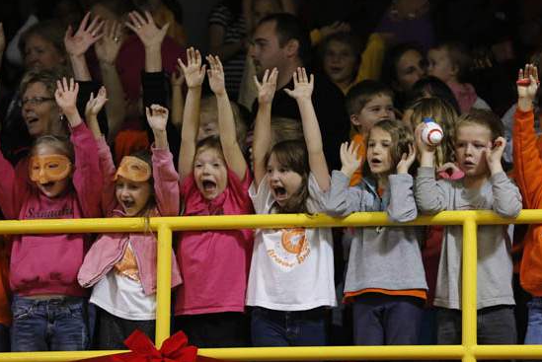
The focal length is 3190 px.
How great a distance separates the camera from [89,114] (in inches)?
631

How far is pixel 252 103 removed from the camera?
18.7 meters

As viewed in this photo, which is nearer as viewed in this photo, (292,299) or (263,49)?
(292,299)

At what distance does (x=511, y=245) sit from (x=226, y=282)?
1.39m

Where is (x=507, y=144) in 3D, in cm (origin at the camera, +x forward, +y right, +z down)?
(1681, 125, -19)

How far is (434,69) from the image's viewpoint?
726 inches

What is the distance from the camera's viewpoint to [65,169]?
622 inches

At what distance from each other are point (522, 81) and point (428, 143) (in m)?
0.56

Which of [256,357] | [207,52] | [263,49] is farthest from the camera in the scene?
[207,52]

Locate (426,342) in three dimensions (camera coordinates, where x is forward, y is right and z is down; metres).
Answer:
(15.47, 0.76, 0.79)

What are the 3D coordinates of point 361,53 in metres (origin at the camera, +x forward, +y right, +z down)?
(19.31, 0.55, -0.77)

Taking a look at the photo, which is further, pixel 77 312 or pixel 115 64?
pixel 115 64

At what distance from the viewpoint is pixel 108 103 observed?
1781 cm

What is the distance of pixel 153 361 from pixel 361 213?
1189mm

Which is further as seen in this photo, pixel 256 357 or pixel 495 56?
pixel 495 56

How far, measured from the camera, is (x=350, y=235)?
1559 centimetres

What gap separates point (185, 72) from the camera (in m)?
15.9

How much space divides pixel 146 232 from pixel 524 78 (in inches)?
76.8

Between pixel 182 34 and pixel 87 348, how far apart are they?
17.6 feet

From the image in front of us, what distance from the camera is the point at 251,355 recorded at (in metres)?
14.7

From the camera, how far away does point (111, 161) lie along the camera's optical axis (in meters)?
15.8

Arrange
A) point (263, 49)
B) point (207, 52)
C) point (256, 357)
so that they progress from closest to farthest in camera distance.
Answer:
1. point (256, 357)
2. point (263, 49)
3. point (207, 52)

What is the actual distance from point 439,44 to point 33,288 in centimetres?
411
